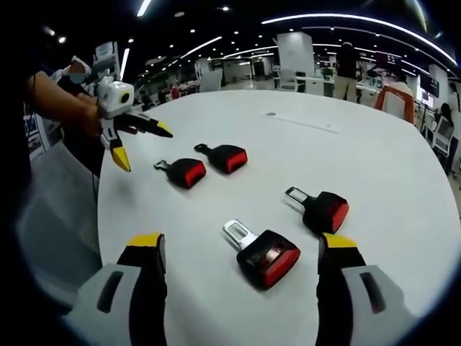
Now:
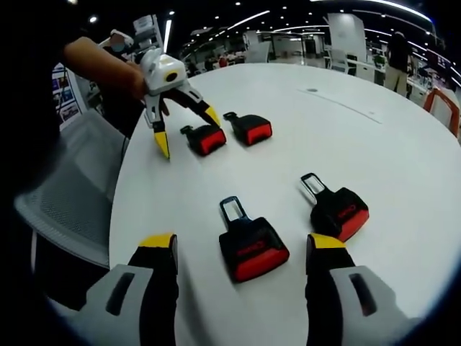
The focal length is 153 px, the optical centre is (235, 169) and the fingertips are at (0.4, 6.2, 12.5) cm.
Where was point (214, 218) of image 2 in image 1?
[219, 241]
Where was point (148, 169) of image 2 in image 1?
[131, 207]
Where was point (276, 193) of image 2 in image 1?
[267, 209]
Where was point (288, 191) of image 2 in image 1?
[277, 206]
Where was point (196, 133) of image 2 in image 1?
[174, 168]
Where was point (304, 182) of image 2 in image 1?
[289, 195]
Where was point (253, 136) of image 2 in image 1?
[232, 164]
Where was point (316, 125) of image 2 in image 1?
[283, 146]
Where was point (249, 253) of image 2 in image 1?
[269, 260]
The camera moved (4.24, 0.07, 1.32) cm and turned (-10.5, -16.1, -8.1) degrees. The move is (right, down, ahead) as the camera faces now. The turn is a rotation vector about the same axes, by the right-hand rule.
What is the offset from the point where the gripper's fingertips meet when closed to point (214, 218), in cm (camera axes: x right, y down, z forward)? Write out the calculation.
Same point in image 1: (219, 241)
Lens distortion: small
With the camera's turn undone = (219, 241) rotated by (10.5, 16.1, 8.1) degrees = (254, 209)
Disparity in x = 254 - 214 = 40 px
Pixels from centre = 254 - 235 = 19 px
Depth = (focal length * move right - pixels from centre * move ahead) / disparity = (153 * 4.24 - 19 * 1.32) / 40 = (648.72 - 25.08) / 40 = 623.64 / 40 = 15.6 cm
Right of the camera: about -2.2 cm
Down from the camera: about 5.2 cm
From the fingertips = (right, down, depth) - fingertips = (-2.2, 5.2, 15.6) - (0.4, 6.2, 12.5) = (-2.6, -1.0, 3.1) cm
Between the fingers? no
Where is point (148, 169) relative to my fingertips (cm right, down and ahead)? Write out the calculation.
Same point in image 1: (131, 207)
Lens distortion: too large to triangulate
Depth: about 25.9 cm
Right of the camera: about -16.6 cm
Down from the camera: about 0.0 cm
From the fingertips = (right, down, depth) - fingertips = (-16.6, 0.0, 25.9) - (0.4, 6.2, 12.5) = (-17.0, -6.2, 13.4) cm
Between the fingers? no
